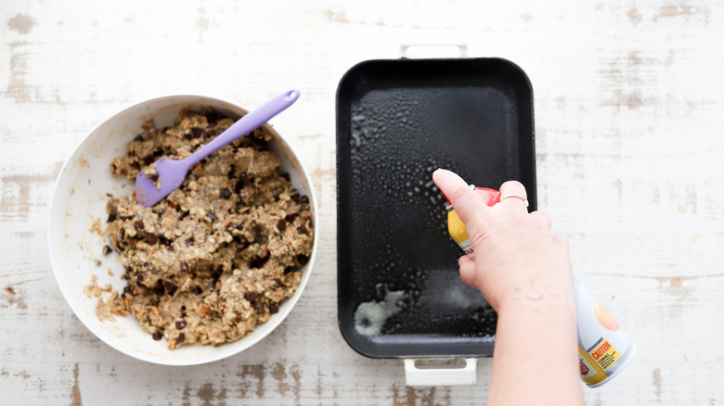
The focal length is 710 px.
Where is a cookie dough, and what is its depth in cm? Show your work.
Position in the image: (208, 234)
Edge pixels: (199, 342), (217, 114)
Apparent size = √((217 − 199)² + (342 − 114)²) = 229 px
Actual size ≈ 22.8 cm
Depth = focal length × actual size / apparent size = 710 × 22.8 / 229 = 70.7 cm
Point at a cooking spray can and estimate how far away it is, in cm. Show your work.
Position in the image: (588, 314)
Edge pixels: (446, 197), (624, 366)
Apparent size = √((624 − 446)² + (366 − 197)²) = 245 px
Actual size ≈ 21.6 cm
Depth = focal length × actual size / apparent size = 710 × 21.6 / 245 = 62.6 cm
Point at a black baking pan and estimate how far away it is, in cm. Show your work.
Position in the image: (408, 200)
Edge pixels: (394, 356), (445, 61)
Apparent size = √((445 − 394)² + (356 − 61)²) = 299 px
Actual size ≈ 31.9 cm
Depth = focal length × actual size / apparent size = 710 × 31.9 / 299 = 75.7 cm
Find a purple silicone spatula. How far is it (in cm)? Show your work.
Position in the image: (182, 167)
Edge pixels: (135, 198), (297, 91)
Apparent size = √((297 − 135)² + (198 − 91)²) = 194 px
Actual size ≈ 18.9 cm
Depth = focal length × actual size / apparent size = 710 × 18.9 / 194 = 69.2 cm
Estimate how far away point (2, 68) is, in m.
0.79
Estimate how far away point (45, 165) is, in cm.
78.4
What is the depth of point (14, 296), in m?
0.77
